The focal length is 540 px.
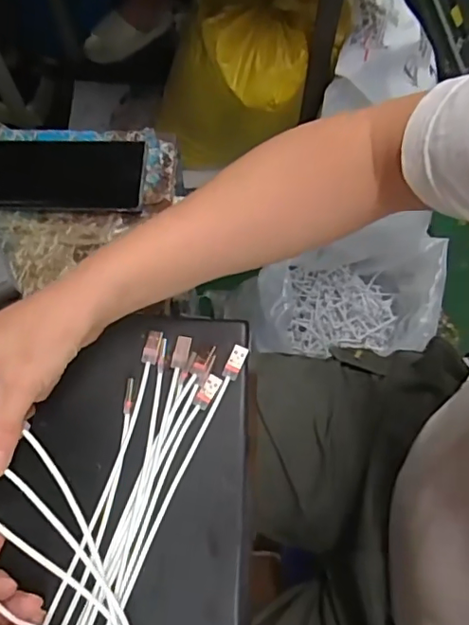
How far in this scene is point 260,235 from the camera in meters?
0.401

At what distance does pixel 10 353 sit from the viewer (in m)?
0.354

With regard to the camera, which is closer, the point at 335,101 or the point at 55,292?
the point at 55,292

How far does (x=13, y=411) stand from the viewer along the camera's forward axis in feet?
1.167

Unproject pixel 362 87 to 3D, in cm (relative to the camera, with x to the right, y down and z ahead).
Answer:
(21.0, -37.7, 90.6)

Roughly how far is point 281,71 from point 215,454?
77.1 centimetres

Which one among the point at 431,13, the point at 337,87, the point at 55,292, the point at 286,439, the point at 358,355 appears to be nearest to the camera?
the point at 55,292

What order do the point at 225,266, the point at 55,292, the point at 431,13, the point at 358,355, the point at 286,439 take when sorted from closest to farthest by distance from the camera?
the point at 55,292, the point at 225,266, the point at 286,439, the point at 358,355, the point at 431,13

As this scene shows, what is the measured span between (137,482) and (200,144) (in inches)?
36.02

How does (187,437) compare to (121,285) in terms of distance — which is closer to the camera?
(121,285)

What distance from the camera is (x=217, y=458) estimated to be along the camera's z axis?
41.2cm

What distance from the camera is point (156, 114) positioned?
1.294 m

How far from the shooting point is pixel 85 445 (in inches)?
16.14

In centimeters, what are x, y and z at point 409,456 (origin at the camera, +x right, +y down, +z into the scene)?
(16.1, 13.4, 51.9)

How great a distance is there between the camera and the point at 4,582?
1.123 ft

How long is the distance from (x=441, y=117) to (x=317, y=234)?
0.116m

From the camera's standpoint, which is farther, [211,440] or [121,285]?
[211,440]

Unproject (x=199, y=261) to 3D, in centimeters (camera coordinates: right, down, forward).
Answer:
(-2.7, -3.8, 39.5)

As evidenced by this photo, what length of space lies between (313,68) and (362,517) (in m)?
0.791

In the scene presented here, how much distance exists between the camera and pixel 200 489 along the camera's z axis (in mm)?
402

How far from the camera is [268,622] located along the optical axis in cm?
55.6

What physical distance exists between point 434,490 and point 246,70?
2.582 feet

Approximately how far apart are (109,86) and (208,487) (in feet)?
4.453
